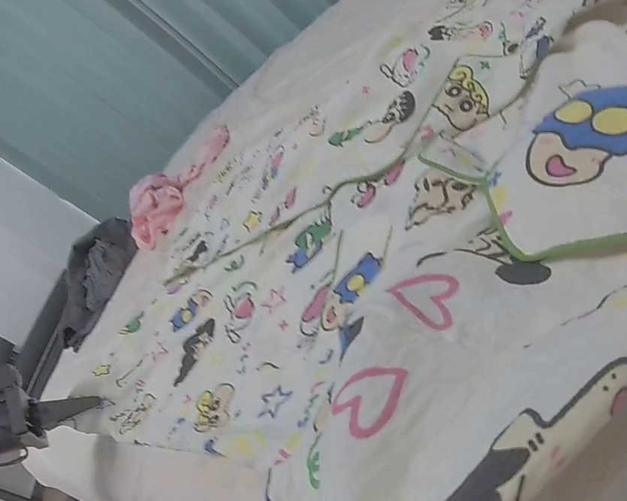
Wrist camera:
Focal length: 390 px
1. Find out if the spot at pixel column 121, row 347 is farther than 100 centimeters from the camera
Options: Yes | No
No
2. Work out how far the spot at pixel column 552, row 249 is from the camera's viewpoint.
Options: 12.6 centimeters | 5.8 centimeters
12.6 centimeters
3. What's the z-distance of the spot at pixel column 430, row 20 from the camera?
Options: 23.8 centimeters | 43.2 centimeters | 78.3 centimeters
43.2 centimeters
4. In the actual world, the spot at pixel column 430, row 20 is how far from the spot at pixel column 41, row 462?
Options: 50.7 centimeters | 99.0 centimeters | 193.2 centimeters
99.0 centimeters
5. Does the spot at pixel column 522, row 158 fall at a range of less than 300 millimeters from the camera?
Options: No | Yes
Yes
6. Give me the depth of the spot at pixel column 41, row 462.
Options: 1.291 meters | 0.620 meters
0.620 meters
